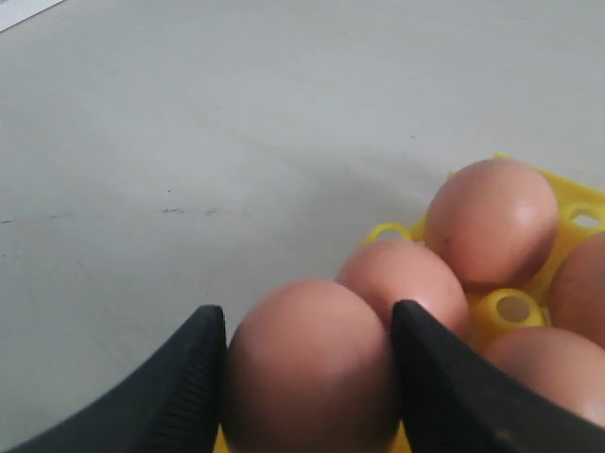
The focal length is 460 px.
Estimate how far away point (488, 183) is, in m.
0.155
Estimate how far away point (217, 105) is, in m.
0.352
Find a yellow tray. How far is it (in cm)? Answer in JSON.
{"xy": [503, 310], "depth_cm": 14.9}
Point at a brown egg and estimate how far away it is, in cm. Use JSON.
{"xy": [309, 372], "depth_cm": 10.0}
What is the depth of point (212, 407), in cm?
10.4
